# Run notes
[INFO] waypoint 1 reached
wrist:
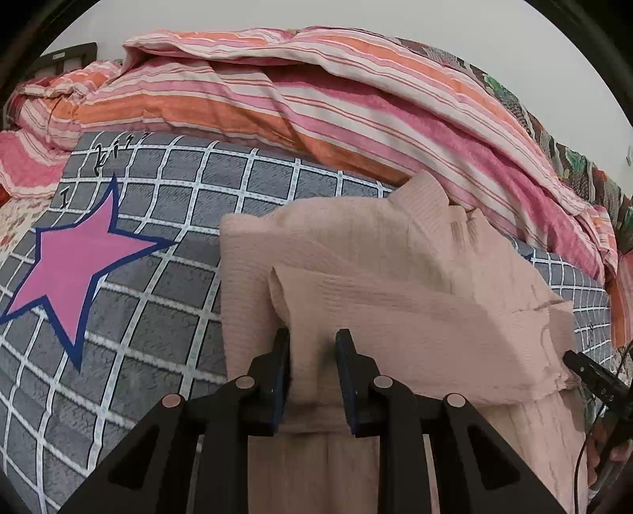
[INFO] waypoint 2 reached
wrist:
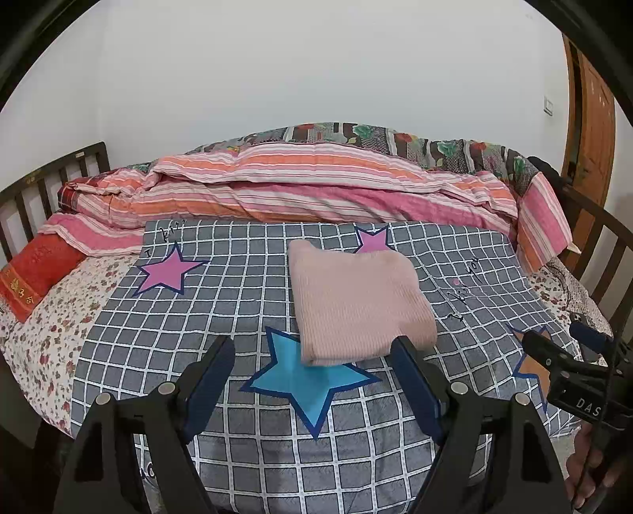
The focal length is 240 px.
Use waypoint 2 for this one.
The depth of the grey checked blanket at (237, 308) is 15.5 inches.
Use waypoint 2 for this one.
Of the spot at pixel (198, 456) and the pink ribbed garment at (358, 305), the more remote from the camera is the pink ribbed garment at (358, 305).
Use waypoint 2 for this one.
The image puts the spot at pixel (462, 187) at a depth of 22.7 inches.
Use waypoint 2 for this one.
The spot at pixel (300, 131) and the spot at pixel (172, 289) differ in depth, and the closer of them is the spot at pixel (172, 289).
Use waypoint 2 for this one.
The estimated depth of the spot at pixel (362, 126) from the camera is 25.0 inches.
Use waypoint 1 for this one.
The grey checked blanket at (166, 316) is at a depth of 4.9 inches.
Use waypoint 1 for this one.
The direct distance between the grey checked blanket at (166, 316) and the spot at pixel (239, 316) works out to 1.9 inches.
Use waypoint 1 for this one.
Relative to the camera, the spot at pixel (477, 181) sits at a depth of 8.7 inches.
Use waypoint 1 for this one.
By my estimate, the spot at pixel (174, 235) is 6.9 inches from the camera.
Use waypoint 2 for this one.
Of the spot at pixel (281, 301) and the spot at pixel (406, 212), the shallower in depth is the spot at pixel (281, 301).
